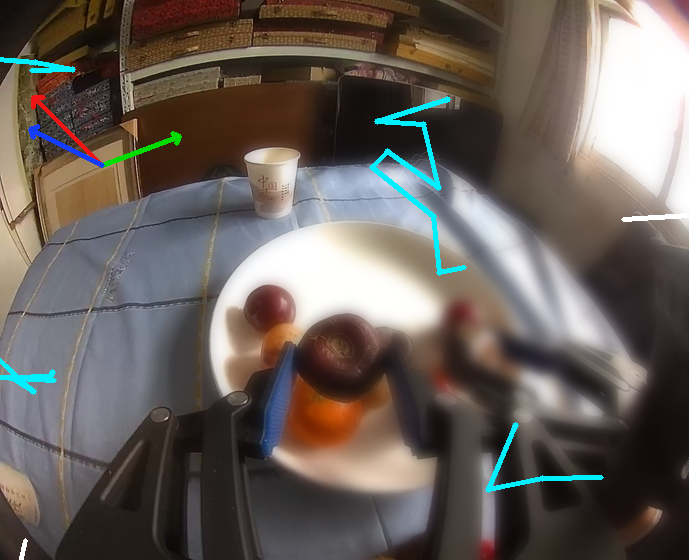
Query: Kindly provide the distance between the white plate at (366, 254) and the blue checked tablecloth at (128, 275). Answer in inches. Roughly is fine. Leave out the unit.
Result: 11
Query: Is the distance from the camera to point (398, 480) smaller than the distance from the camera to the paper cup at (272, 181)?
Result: yes
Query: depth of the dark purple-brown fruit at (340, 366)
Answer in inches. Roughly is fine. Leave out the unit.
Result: 4
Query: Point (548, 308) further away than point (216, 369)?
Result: yes
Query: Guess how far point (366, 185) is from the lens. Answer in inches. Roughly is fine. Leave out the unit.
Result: 17
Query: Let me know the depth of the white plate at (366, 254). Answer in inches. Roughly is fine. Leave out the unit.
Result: 11
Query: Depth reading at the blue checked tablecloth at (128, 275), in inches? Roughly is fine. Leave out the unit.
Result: 10
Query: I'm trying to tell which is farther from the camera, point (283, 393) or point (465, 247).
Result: point (465, 247)
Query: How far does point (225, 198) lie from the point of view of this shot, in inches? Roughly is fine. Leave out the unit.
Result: 15
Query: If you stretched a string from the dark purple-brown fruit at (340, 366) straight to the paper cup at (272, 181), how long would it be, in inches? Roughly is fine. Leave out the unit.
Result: 10
